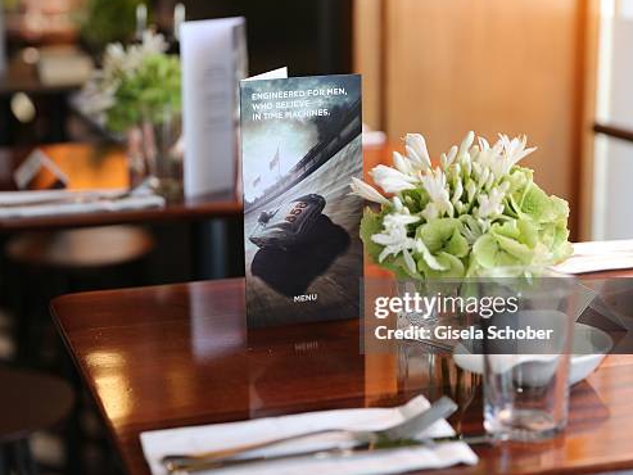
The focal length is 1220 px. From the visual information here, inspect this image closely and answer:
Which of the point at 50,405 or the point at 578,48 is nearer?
the point at 50,405

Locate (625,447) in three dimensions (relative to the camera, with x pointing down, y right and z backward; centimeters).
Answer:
(21, 32, -126)

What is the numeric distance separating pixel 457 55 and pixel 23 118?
4.23m

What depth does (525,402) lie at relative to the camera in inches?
50.5

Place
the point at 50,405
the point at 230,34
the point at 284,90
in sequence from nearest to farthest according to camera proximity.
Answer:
the point at 284,90 < the point at 50,405 < the point at 230,34

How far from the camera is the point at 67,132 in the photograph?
5597 millimetres

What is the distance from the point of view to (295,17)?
426cm

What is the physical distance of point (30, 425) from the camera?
2.15 meters

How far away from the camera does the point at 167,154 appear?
2773 millimetres

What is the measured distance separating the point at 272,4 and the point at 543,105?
110 centimetres

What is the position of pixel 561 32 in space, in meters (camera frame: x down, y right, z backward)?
(-0.66, 0.79, -3.98)

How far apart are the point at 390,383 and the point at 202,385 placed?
22 cm

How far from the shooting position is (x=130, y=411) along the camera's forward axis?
136 cm

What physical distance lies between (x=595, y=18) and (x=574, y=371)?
274 cm

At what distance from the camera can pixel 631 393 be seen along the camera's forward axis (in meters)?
1.41

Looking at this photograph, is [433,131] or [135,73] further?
[433,131]

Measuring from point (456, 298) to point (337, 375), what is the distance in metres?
0.17

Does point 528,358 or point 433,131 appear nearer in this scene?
point 528,358

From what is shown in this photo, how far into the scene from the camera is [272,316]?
1643 mm

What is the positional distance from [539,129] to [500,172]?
8.73ft

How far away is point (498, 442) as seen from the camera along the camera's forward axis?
50.0 inches

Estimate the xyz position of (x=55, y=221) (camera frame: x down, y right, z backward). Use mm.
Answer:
(-32, -527, -2465)

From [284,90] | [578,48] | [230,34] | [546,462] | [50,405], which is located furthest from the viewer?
[578,48]
